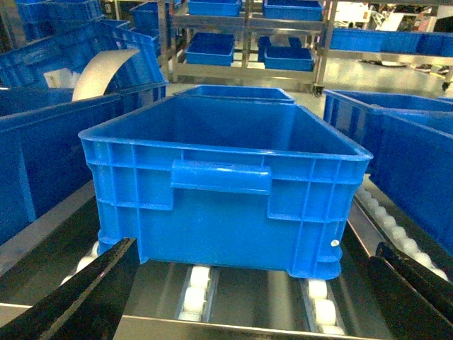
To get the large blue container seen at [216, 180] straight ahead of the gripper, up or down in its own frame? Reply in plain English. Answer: The gripper should go down.
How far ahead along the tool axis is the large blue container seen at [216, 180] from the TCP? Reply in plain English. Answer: Roughly 6.9 inches ahead of the tips.
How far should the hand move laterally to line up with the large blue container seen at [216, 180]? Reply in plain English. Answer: 0.9 inches left, roughly.
